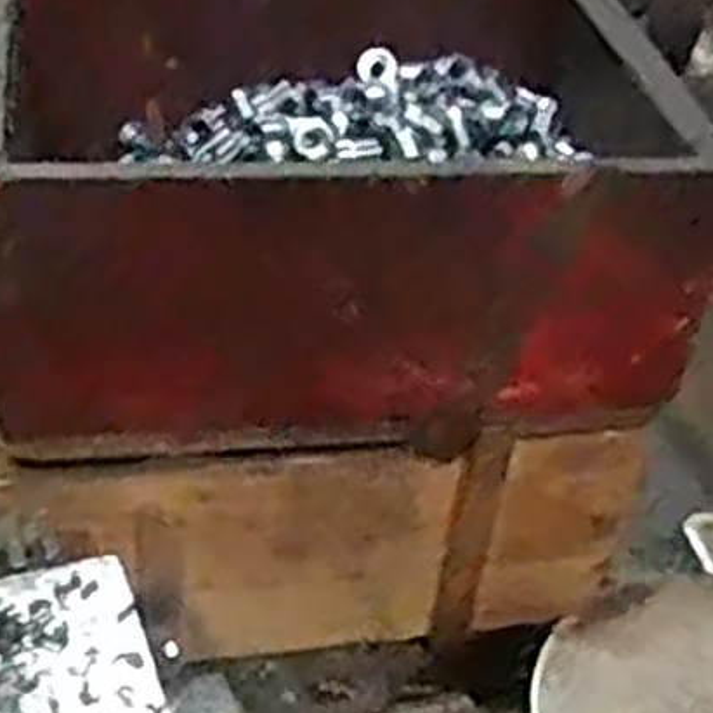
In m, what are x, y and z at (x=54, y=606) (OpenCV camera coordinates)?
(-0.122, 0.101, 0.510)

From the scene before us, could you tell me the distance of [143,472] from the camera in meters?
0.63

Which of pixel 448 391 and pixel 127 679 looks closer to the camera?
pixel 127 679

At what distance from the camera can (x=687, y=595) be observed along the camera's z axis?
616mm

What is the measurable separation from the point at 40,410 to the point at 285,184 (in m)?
0.16

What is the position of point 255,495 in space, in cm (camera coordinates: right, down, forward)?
(-5.2, 7.2, 66.3)

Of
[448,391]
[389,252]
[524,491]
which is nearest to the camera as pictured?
[389,252]

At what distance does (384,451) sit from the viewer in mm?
664

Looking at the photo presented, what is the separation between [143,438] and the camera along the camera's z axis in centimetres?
62.2

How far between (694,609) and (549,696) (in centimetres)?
9.5

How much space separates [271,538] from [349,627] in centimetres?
10.1

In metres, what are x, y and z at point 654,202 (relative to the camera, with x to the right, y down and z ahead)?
(0.133, -0.069, 0.589)

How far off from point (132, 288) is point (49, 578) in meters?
0.14

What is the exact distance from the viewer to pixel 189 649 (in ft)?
2.36

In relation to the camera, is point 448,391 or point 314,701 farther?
point 314,701

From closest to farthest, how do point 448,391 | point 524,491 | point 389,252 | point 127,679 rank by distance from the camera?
point 127,679, point 389,252, point 448,391, point 524,491

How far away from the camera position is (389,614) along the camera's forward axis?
2.477 feet

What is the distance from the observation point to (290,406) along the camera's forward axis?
0.63m

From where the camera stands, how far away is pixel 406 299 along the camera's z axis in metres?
0.60

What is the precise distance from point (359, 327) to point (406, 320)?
0.073 feet

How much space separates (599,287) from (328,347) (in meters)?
0.13

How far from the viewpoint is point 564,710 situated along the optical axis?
21.75 inches

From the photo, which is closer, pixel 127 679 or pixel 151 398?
pixel 127 679
